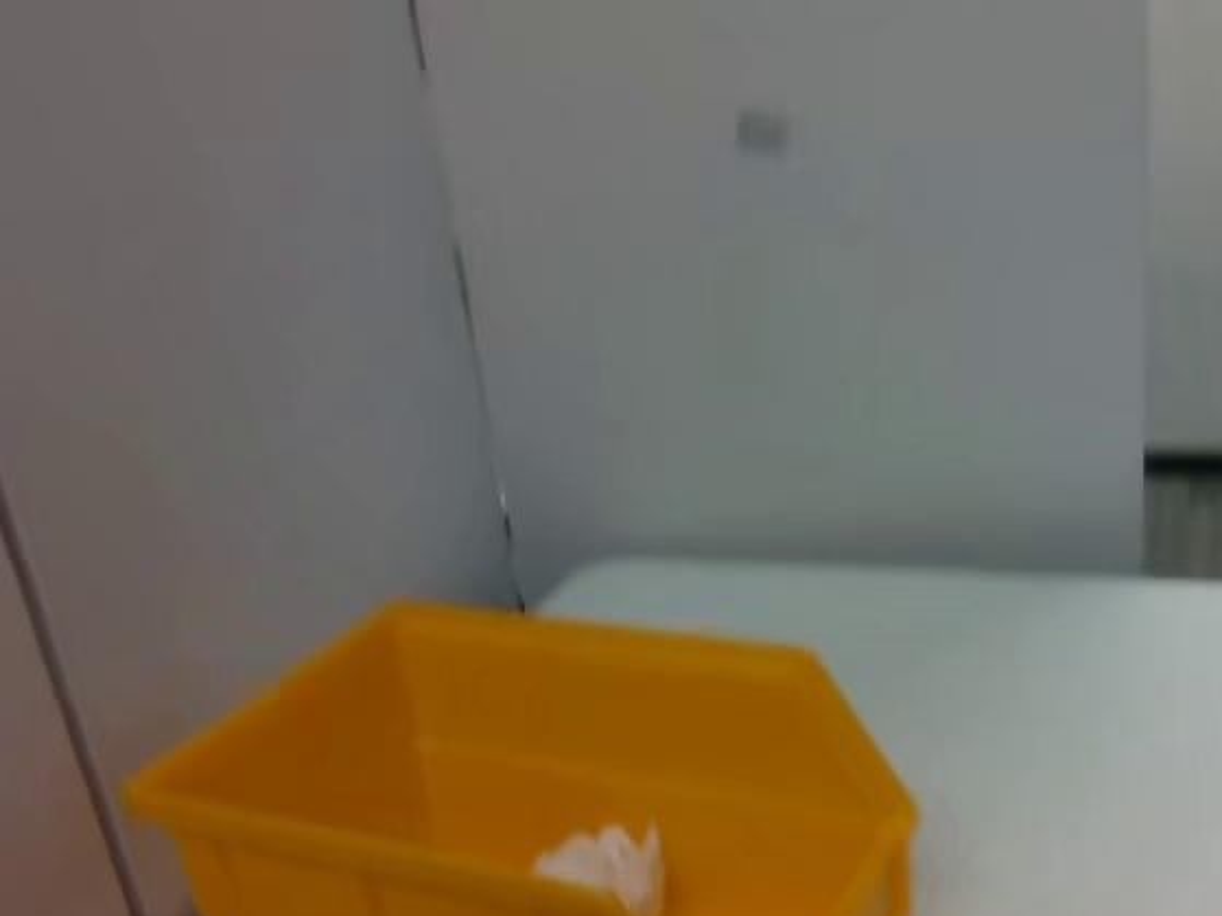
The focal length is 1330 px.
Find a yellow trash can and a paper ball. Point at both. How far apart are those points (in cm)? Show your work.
Yellow trash can: pixel (744, 766), depth ≈ 46.8 cm
Paper ball: pixel (611, 864), depth ≈ 48.2 cm
Difference in the image plane ≈ 6.1 cm
Depth difference = 48.2 - 46.8 = 1.4 cm
Distance = sqrt(difference in the image plane^2 + depth difference^2) = sqrt(6.1^2 + 1.4^2) = 6.3 cm
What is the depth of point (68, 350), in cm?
48.5
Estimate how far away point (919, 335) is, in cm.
74.0
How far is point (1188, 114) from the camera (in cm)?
221.7
